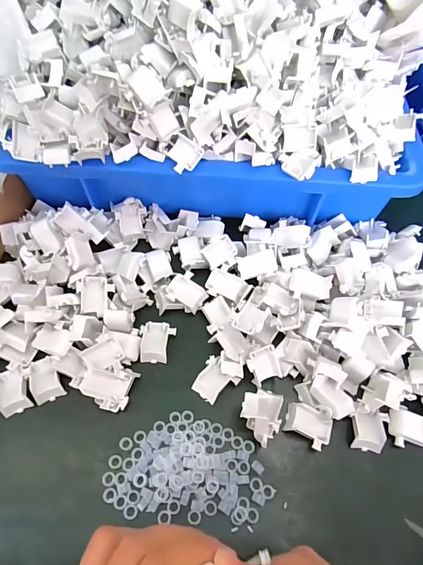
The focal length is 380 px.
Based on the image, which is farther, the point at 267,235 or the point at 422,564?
the point at 267,235

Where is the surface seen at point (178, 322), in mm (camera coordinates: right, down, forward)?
(-28, 34, 322)

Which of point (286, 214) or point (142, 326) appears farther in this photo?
point (286, 214)

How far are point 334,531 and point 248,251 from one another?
0.719 ft

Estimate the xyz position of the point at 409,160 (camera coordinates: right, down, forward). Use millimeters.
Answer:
(168, -103, 319)

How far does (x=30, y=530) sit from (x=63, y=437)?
5.8cm

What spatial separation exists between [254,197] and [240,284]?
8.9 centimetres

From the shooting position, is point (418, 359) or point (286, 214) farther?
point (286, 214)

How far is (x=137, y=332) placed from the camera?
0.312m

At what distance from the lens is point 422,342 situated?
0.295 m

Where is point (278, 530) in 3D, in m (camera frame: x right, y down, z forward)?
(0.044, 0.164, 0.249)

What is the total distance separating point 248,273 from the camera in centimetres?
33.1

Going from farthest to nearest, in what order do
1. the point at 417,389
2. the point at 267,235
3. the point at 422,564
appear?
the point at 267,235 > the point at 417,389 > the point at 422,564

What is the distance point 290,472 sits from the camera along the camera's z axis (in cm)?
26.8

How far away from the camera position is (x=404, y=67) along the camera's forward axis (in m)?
0.362

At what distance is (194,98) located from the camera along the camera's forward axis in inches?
11.16

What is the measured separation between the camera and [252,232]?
34.5 centimetres

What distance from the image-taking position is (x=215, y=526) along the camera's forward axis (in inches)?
9.79

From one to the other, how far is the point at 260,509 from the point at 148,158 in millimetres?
272

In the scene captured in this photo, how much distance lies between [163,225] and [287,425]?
20.5 centimetres

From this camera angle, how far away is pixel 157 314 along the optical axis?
0.328 metres

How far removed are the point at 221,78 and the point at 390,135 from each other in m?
0.157

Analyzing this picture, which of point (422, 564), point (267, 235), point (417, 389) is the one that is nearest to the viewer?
point (422, 564)
